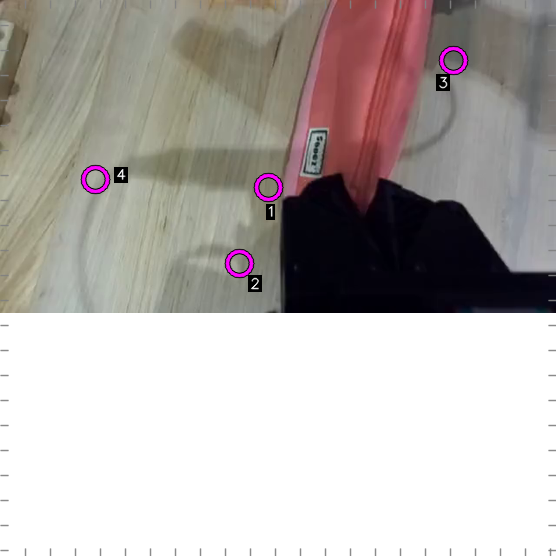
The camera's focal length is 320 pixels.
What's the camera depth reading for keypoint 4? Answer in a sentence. Keypoint 4 sits about 0.253 m away.
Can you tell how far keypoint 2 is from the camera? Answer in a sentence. I'd say 0.257 m.
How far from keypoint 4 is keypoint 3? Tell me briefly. About 0.329 m.
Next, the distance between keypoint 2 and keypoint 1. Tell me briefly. About 0.066 m, straight-line.
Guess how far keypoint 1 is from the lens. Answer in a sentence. That's 0.265 m.
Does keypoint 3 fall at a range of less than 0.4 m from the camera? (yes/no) Yes.
